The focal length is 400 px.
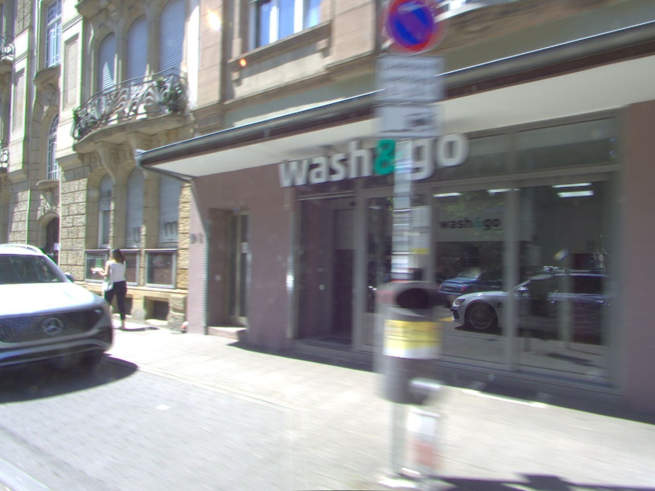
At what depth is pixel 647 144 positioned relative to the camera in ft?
12.8

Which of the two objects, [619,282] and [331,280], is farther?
[331,280]

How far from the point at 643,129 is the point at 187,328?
25.4ft

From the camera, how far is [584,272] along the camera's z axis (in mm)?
4188

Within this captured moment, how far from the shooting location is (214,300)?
827 cm

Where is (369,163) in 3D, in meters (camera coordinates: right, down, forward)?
(0.55, -1.00, 5.16)

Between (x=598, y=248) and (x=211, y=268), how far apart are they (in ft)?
21.9

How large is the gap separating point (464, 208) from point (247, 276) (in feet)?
18.8

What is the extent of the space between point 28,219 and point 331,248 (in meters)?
11.2

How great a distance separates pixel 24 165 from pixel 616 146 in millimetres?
16011

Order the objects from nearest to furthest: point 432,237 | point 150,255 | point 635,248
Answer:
point 635,248 → point 150,255 → point 432,237

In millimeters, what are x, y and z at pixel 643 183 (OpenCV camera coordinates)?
(3133, -588, 3893)

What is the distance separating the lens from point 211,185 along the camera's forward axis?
7839 millimetres

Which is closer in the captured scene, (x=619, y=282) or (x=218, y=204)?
(x=619, y=282)

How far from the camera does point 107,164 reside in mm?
10302

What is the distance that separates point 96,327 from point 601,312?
6.26 m

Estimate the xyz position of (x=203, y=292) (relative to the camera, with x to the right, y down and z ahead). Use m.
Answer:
(-2.47, 0.91, 8.09)

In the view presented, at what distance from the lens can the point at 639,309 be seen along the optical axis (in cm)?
387

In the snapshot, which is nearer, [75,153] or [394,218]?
[394,218]

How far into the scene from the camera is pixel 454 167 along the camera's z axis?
662 cm

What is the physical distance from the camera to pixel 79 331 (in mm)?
5364

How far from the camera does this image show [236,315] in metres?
7.21

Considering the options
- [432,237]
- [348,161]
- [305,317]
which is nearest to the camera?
[348,161]
